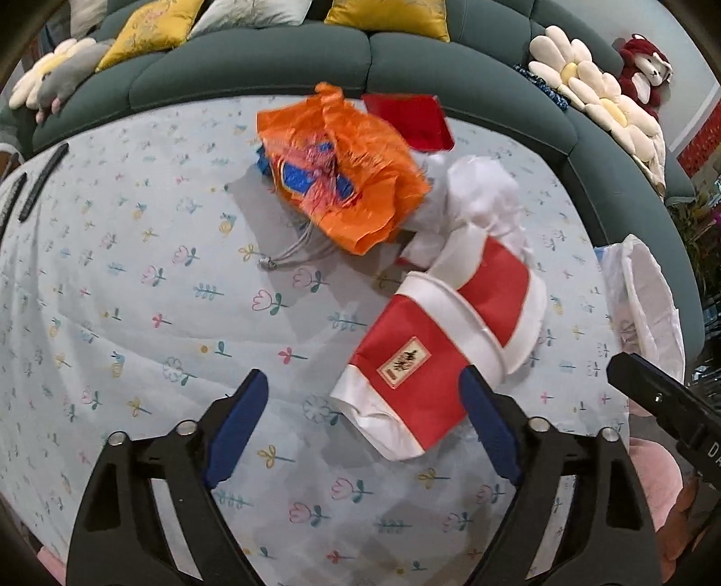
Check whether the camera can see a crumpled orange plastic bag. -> yes
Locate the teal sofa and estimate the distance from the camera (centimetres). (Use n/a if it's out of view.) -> <271, 63>, 47.8 centimetres
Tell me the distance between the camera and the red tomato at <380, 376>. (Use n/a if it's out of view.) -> n/a
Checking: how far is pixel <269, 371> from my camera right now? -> Close to 15.5 centimetres.
